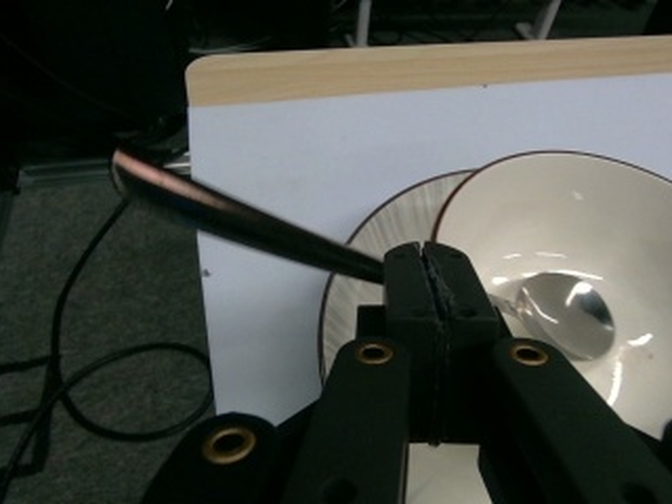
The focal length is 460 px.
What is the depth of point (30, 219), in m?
1.00
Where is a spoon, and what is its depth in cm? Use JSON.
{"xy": [559, 309], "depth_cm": 17.1}
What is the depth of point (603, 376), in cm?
17.5
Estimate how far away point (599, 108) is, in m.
0.33
